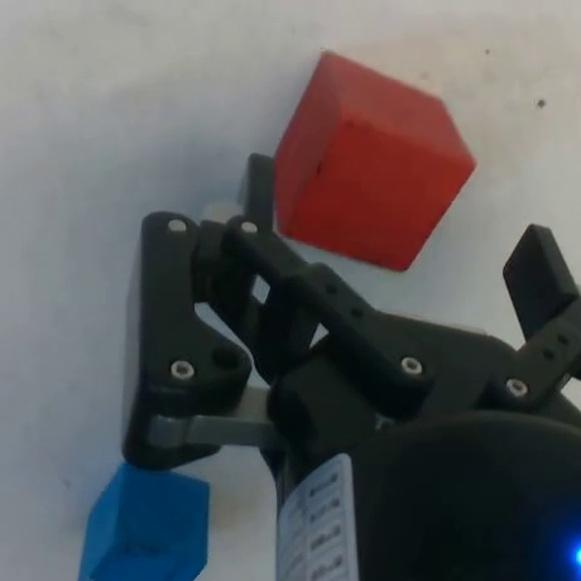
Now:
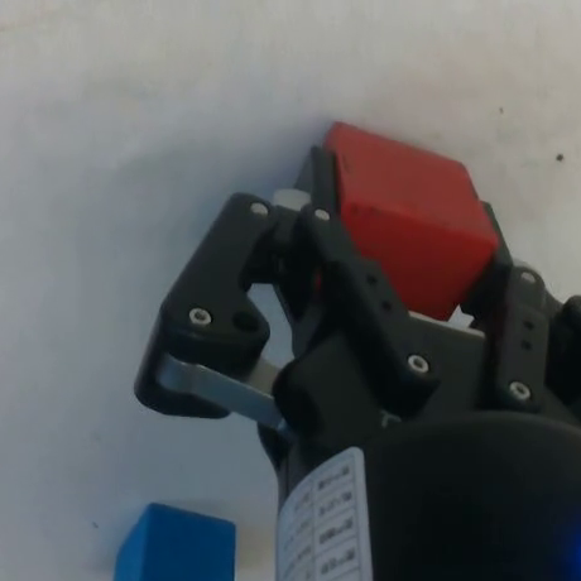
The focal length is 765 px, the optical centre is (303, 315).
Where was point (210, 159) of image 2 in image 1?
[198, 93]
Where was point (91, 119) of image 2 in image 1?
[79, 45]
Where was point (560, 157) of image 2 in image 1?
[541, 103]
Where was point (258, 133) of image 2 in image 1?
[247, 66]
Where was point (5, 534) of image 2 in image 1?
out of view
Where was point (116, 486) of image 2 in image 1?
[90, 442]
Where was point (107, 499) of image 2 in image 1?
[81, 456]
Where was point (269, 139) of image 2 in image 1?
[258, 74]
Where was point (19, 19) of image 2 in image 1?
out of view
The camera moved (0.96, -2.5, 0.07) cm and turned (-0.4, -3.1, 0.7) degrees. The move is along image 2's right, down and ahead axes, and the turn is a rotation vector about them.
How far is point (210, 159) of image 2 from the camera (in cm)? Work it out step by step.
In image 1: (198, 93)
Lens distortion: small
With the camera's turn undone = (198, 93) rotated by (0.4, 3.1, -0.7) degrees = (237, 90)
Disparity in y = 90 - 159 = -69 px
Pixels from centre = 90 - 315 = -225 px
Depth = (focal length × move down - pixels from centre × move ahead) / disparity = (765 × (-2.5) - (-225) × 0.07) / (-69) = (-1912.5 - (-15.75)) / (-69) = -1896.75 / (-69) = 27.5 cm
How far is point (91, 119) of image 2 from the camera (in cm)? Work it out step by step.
In image 1: (79, 45)
Lens distortion: small
With the camera's turn undone = (79, 45) rotated by (0.4, 3.1, -0.7) degrees = (120, 45)
Disparity in y = 45 - 119 = -74 px
Pixels from centre = 45 - 315 = -270 px
Depth = (focal length × move down - pixels from centre × move ahead) / disparity = (765 × (-2.5) - (-270) × 0.07) / (-74) = (-1912.5 - (-18.9)) / (-74) = -1893.6 / (-74) = 25.6 cm
